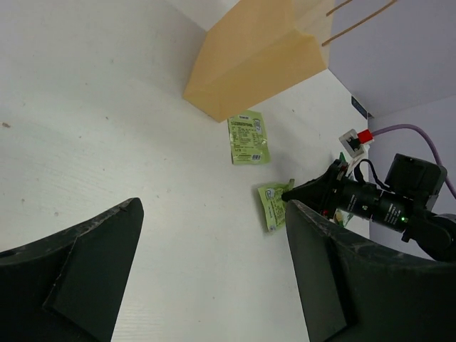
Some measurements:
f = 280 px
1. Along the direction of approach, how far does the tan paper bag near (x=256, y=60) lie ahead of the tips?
About 24.3 cm along the axis.
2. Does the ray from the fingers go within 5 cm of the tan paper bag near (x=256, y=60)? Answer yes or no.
No
